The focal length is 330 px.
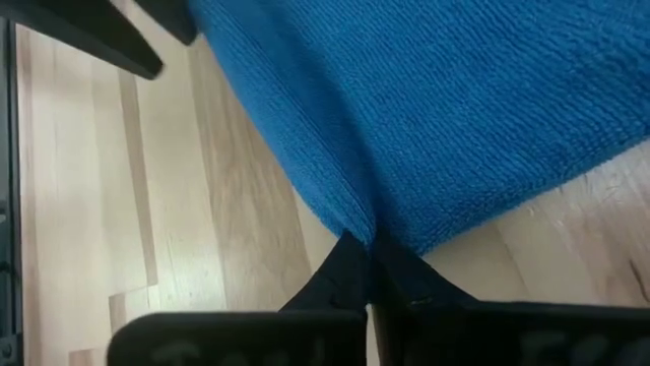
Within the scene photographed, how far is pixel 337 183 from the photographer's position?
0.362 ft

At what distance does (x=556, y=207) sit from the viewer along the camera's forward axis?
0.10 m

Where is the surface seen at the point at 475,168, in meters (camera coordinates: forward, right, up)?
(0.103, 0.048, 0.005)

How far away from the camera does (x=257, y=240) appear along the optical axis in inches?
5.68

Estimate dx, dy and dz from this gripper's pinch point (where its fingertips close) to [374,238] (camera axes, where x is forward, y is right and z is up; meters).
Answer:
(-0.011, 0.004, 0.003)

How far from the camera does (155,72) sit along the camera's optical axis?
12.9 centimetres

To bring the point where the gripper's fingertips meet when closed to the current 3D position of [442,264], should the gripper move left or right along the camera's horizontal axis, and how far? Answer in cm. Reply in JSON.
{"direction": "right", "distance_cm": 2.9}

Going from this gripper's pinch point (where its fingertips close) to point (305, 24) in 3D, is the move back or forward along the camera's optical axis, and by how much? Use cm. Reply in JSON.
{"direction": "forward", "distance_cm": 2.0}

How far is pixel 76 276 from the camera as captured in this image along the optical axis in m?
0.20

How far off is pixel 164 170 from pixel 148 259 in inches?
1.90

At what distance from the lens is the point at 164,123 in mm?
180

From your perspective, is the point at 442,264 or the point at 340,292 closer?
the point at 340,292

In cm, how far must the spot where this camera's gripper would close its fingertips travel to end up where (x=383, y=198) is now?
1.7

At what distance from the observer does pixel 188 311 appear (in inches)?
6.40

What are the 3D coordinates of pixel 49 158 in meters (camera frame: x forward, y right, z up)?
(0.234, -0.196, 0.019)

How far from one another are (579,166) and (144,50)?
0.15 m

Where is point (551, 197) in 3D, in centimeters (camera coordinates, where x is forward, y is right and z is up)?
(9.8, 6.8, -0.4)

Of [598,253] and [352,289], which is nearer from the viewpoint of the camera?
[352,289]

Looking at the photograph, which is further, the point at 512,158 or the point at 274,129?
the point at 274,129

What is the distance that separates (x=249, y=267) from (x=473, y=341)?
119 mm

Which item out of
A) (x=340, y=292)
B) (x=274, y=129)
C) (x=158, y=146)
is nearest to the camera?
(x=340, y=292)

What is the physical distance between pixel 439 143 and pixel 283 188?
0.215 feet

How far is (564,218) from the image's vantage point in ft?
0.32

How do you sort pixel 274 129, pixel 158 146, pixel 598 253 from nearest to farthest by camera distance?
pixel 598 253
pixel 274 129
pixel 158 146

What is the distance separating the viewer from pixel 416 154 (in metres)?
0.11

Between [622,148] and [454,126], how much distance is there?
0.04m

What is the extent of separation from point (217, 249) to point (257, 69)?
8.3 centimetres
